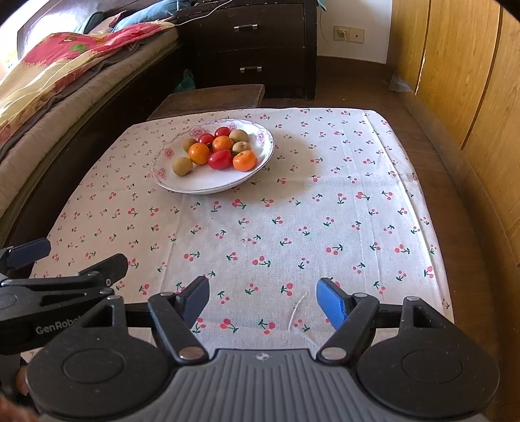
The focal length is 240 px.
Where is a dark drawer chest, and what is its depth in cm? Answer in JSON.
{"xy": [253, 41], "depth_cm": 77.9}
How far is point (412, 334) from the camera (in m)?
0.058
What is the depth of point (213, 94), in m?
0.550
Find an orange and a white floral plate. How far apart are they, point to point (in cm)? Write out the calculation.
Orange: at (244, 160), depth ≈ 32.4 cm
White floral plate: at (203, 180), depth ≈ 33.9 cm
Difference in the image plane ≈ 6.6 cm
Depth difference = 33.9 − 32.4 = 1.5 cm
Straight-line distance = √(difference in the image plane² + depth difference²) = √(6.6² + 1.5²) = 6.8 cm
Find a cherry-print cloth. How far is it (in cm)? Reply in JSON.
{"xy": [336, 205], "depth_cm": 29.6}
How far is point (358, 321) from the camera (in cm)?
7.2
